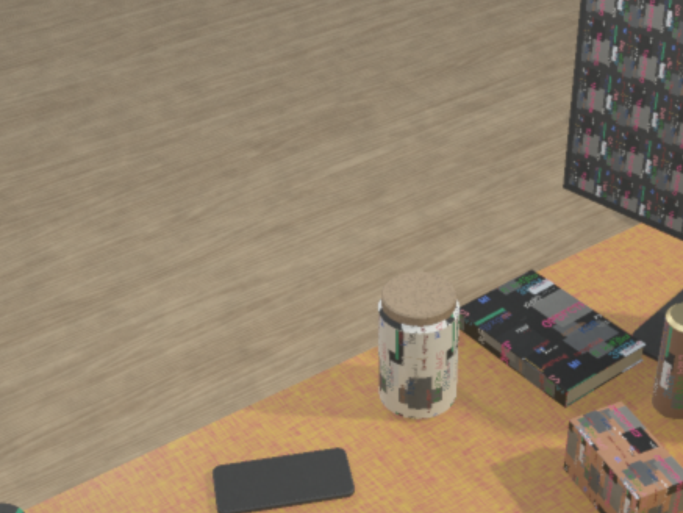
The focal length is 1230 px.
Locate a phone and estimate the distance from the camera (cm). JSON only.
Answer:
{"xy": [282, 482], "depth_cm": 130.7}

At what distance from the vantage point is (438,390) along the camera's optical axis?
136.4cm

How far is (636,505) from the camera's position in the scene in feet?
3.906

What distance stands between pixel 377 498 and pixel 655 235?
610 millimetres

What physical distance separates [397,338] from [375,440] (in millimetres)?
126

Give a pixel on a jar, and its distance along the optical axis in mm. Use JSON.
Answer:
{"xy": [418, 344], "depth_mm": 1319}

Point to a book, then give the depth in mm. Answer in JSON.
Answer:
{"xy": [549, 337], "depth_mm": 1462}

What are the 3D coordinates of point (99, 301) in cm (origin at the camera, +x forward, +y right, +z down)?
(284.5, -55.7, 10.3)

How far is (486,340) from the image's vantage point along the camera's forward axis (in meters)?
1.477

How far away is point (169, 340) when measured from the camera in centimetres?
272.3

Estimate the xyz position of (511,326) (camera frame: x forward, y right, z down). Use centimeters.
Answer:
(148.0, 20.6, 8.4)

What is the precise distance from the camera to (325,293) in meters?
2.844

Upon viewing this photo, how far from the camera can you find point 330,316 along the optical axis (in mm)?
2773

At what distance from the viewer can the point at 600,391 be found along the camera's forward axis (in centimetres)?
141.8

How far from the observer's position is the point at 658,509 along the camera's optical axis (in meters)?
1.210
